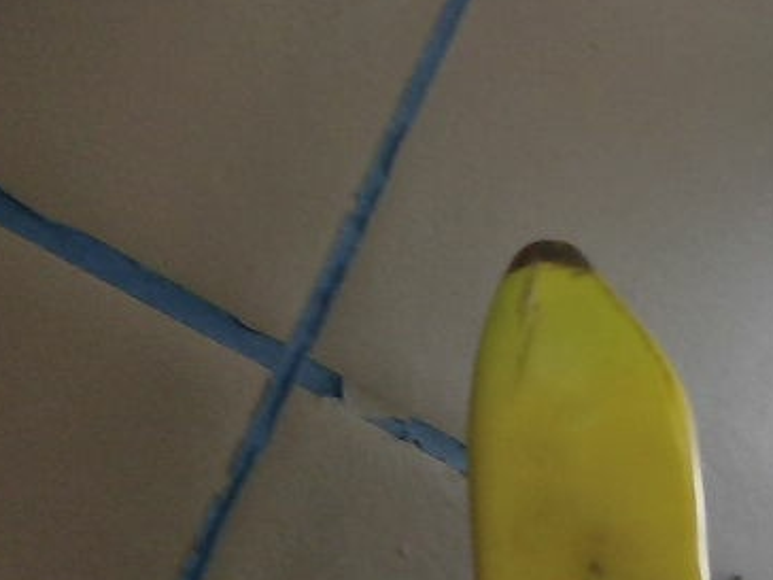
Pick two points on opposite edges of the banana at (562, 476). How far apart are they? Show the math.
Physical span: about 3.3 cm
Edge pixels: (469, 482), (698, 468)
Span in pixels = sqrt((698 - 469)^2 + (482 - 468)^2) = 229 px
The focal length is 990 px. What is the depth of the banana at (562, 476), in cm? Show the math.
Distance = focal length * physical span / span in pixels = 990 * 3.3 / 229 = 14.3 cm
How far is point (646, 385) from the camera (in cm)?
13.5
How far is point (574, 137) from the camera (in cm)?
44.0
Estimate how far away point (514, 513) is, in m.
0.136
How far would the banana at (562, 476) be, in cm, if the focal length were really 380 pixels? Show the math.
Distance = focal length * physical span / span in pixels = 380 * 3.3 / 229 = 5.5 cm
